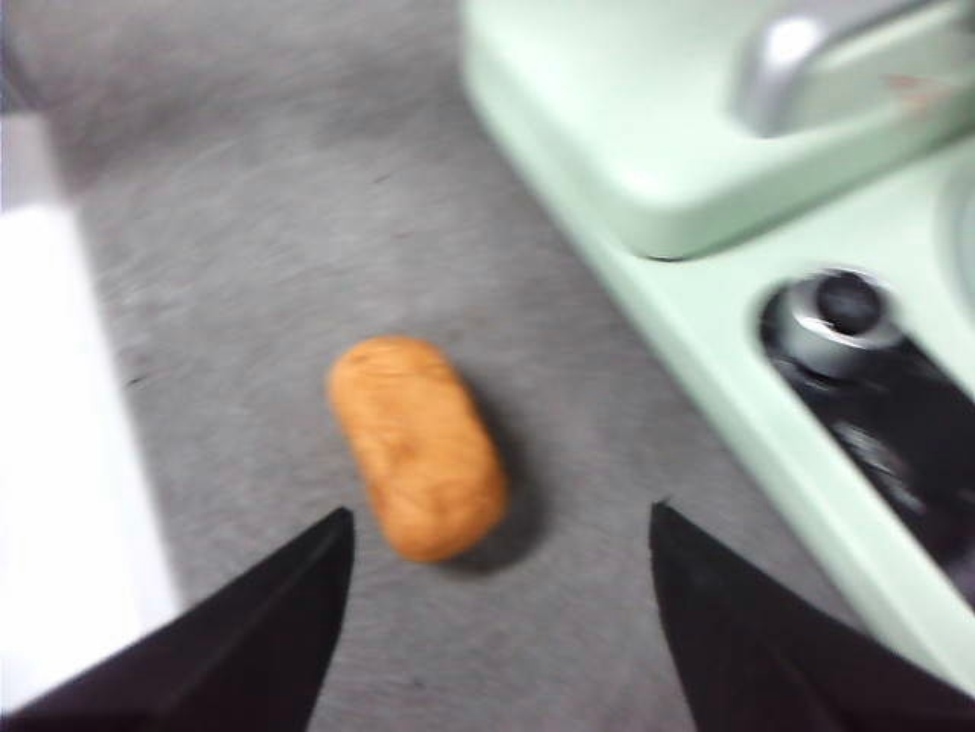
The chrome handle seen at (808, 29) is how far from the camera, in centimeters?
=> 21.9 cm
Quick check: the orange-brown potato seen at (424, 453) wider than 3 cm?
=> yes
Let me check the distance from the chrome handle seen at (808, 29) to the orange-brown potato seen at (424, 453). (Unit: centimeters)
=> 18.5 cm
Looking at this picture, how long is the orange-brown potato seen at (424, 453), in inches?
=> 3.4 in
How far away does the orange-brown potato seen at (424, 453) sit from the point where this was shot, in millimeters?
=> 234 mm
